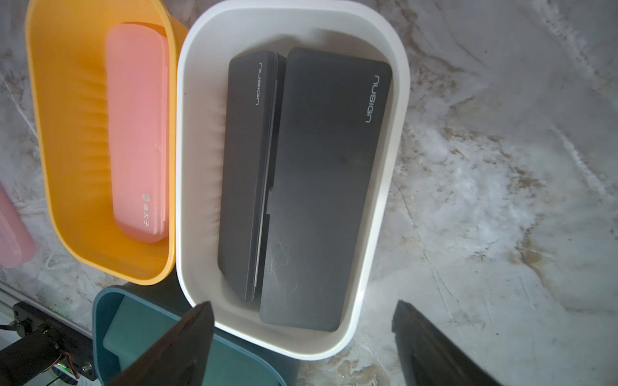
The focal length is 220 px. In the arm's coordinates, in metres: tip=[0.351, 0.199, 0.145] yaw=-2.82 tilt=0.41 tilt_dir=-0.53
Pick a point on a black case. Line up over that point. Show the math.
Black case: pixel (256, 75)
Going straight down, the gripper lands at: (332, 248)
Offset right in the picture ~ -0.059 m
Offset up in the picture ~ 0.119 m
Picture right, in the arm's axes = (cos(yaw), sin(yaw)) = (cos(-2.82), sin(-2.82)) = (-0.949, -0.316)
Picture up, in the arm's axes = (-sin(yaw), cos(yaw)) = (0.316, -0.949)
Move = offset right * picture right + offset up * picture up = -0.059 * (-0.949, -0.316) + 0.119 * (0.316, -0.949) = (0.094, -0.094) m
Goal = tip + move = (0.351, 0.199) + (0.094, -0.094) = (0.445, 0.105) m
Distance to move = sqrt(0.094**2 + (-0.094)**2) = 0.133 m
Lined up already (within 0.02 m)? 0.133 >= 0.02, so no
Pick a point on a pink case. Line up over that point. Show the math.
Pink case: pixel (136, 50)
Going straight down, the gripper lands at: (332, 248)
Offset right in the picture ~ -0.204 m
Offset up in the picture ~ 0.161 m
Picture right, in the arm's axes = (cos(yaw), sin(yaw)) = (cos(-2.82), sin(-2.82)) = (-0.949, -0.316)
Picture up, in the arm's axes = (-sin(yaw), cos(yaw)) = (0.316, -0.949)
Move = offset right * picture right + offset up * picture up = -0.204 * (-0.949, -0.316) + 0.161 * (0.316, -0.949) = (0.244, -0.088) m
Goal = tip + move = (0.351, 0.199) + (0.244, -0.088) = (0.595, 0.111) m
Distance to move = sqrt(0.244**2 + (-0.088)**2) = 0.259 m
Lined up already (within 0.02 m)? 0.259 >= 0.02, so no
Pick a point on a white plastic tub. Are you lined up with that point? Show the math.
White plastic tub: pixel (239, 27)
Going straight down, the gripper lands at: (332, 248)
Offset right in the picture ~ -0.072 m
Offset up in the picture ~ 0.151 m
Picture right, in the arm's axes = (cos(yaw), sin(yaw)) = (cos(-2.82), sin(-2.82)) = (-0.949, -0.316)
Picture up, in the arm's axes = (-sin(yaw), cos(yaw)) = (0.316, -0.949)
Move = offset right * picture right + offset up * picture up = -0.072 * (-0.949, -0.316) + 0.151 * (0.316, -0.949) = (0.116, -0.121) m
Goal = tip + move = (0.351, 0.199) + (0.116, -0.121) = (0.467, 0.078) m
Distance to move = sqrt(0.116**2 + (-0.121)**2) = 0.168 m
Lined up (within 0.02 m)? 0.168 >= 0.02, so no
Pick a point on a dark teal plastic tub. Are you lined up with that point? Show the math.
Dark teal plastic tub: pixel (241, 363)
Going straight down, the gripper lands at: (332, 248)
Offset right in the picture ~ -0.088 m
Offset up in the picture ~ -0.125 m
Picture right, in the arm's axes = (cos(yaw), sin(yaw)) = (cos(-2.82), sin(-2.82)) = (-0.949, -0.316)
Picture up, in the arm's axes = (-sin(yaw), cos(yaw)) = (0.316, -0.949)
Move = offset right * picture right + offset up * picture up = -0.088 * (-0.949, -0.316) + (-0.125) * (0.316, -0.949) = (0.044, 0.146) m
Goal = tip + move = (0.351, 0.199) + (0.044, 0.146) = (0.395, 0.345) m
Distance to move = sqrt(0.044**2 + 0.146**2) = 0.152 m
Lined up (within 0.02 m)? 0.152 >= 0.02, so no
